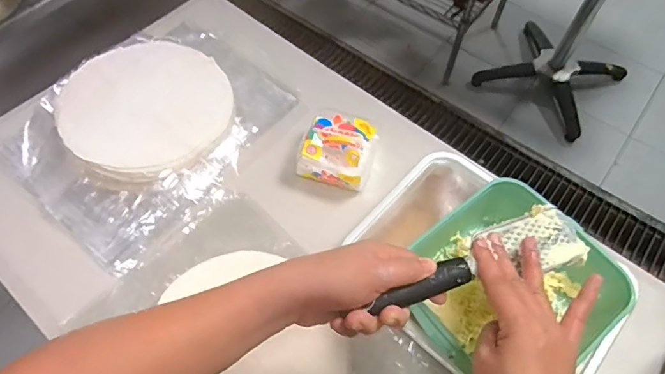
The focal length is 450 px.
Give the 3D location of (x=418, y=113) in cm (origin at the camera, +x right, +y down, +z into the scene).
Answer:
(37.1, -31.6, 196.4)

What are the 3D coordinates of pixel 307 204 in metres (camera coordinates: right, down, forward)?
(-0.038, 0.027, 0.705)

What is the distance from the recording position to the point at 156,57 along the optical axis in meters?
0.769

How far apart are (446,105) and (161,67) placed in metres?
1.454

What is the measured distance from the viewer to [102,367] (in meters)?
0.300

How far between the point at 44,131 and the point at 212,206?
309 mm

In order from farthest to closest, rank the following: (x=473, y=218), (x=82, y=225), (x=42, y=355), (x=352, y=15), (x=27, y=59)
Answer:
(x=352, y=15) → (x=27, y=59) → (x=82, y=225) → (x=473, y=218) → (x=42, y=355)

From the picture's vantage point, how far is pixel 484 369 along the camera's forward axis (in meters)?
0.344

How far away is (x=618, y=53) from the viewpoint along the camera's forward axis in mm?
2129

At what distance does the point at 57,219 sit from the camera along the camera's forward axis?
0.674m

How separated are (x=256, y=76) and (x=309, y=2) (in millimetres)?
1663

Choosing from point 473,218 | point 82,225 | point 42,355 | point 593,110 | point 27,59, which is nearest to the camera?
point 42,355

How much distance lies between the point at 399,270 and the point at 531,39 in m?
2.464

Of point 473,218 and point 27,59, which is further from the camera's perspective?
point 27,59

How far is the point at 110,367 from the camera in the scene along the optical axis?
30.2 centimetres

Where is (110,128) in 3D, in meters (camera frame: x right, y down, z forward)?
(-0.342, -0.090, 0.702)

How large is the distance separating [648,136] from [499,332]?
212.1 centimetres

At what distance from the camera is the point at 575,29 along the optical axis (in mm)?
1824

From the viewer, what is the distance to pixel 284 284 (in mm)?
338

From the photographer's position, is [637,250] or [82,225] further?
[637,250]

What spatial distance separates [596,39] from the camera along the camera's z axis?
2.194 m

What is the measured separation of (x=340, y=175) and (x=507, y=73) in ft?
5.728

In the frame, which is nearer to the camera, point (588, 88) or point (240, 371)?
point (240, 371)
